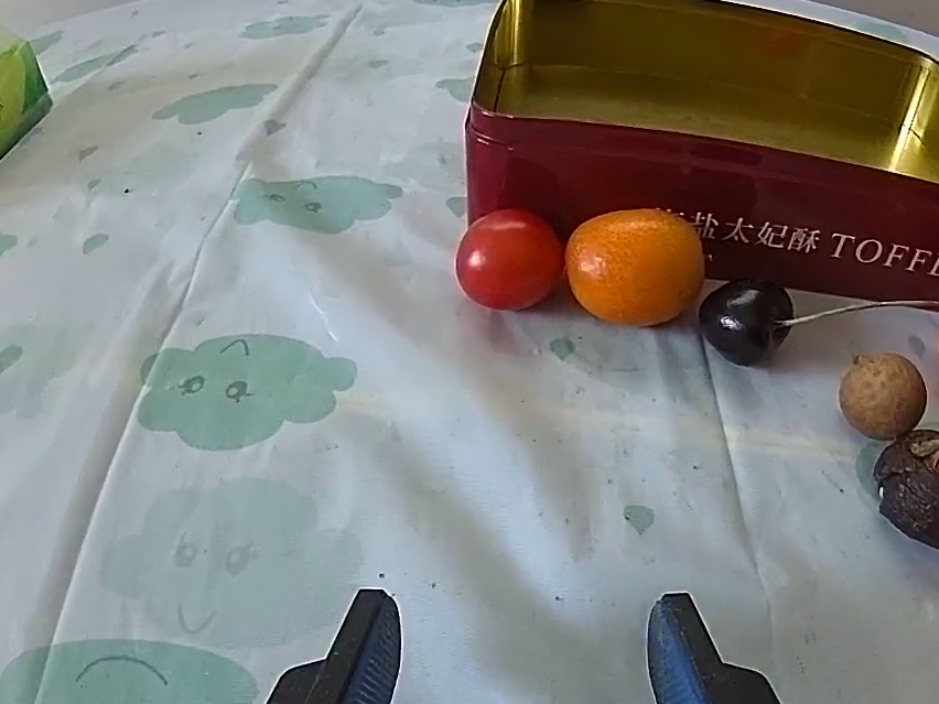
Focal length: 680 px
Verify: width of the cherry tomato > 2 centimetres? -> Yes
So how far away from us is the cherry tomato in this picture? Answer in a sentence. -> I'd say 18.6 centimetres.
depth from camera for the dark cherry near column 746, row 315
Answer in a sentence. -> It's about 17.9 centimetres away.
